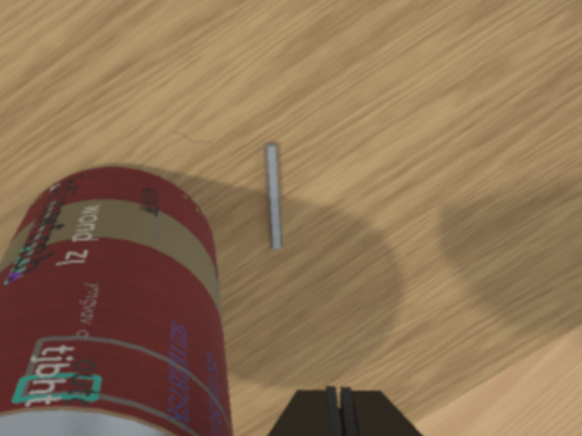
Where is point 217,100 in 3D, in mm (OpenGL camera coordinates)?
(-24, 38, -207)

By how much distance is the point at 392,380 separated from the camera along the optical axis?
26.7 centimetres

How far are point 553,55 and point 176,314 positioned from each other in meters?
0.15

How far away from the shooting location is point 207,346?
0.15 metres

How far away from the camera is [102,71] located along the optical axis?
0.647ft

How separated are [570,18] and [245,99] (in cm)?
11.0

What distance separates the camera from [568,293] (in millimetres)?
261

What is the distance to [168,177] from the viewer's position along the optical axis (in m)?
0.21

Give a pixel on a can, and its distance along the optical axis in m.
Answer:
(89,352), 0.119 m

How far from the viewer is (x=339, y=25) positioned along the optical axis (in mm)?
203

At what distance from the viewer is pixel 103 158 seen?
0.21 metres

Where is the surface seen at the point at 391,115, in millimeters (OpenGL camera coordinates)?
(34, 35, -218)

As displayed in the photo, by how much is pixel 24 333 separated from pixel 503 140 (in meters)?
0.17

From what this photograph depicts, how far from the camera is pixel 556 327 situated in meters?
0.27

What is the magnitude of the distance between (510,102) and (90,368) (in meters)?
0.17
